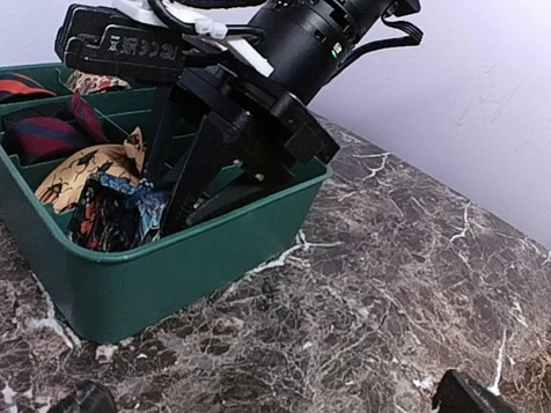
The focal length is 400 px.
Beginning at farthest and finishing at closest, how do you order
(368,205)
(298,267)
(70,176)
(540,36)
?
(540,36) > (368,205) > (298,267) > (70,176)

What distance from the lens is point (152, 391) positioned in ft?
0.668

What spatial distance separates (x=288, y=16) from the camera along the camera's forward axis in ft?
0.630

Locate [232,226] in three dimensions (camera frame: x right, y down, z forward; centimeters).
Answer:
(-2.6, 1.2, 23.9)

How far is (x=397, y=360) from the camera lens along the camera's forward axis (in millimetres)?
280

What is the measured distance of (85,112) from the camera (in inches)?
11.32

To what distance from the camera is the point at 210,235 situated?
225mm

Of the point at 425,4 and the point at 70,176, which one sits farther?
the point at 425,4

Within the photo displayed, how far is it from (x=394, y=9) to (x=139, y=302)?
0.746 feet

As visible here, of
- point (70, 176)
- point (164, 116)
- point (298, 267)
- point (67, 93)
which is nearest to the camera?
point (164, 116)

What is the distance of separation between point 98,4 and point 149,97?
0.195 metres

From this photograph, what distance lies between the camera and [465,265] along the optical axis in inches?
17.06

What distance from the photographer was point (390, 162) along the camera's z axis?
2.166 ft

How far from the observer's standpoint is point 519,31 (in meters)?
0.567

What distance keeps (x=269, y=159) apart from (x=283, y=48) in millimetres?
59

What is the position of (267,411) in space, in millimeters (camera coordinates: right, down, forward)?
(-4, 122, 215)

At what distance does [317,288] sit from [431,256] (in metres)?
0.175

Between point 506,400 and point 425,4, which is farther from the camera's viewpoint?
point 425,4

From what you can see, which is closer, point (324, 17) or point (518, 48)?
point (324, 17)

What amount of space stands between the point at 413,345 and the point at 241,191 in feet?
0.625

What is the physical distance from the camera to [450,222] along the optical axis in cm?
52.7

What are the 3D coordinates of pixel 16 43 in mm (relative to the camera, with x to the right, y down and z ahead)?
(-335, -209, 408)

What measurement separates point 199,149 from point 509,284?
42.1 cm
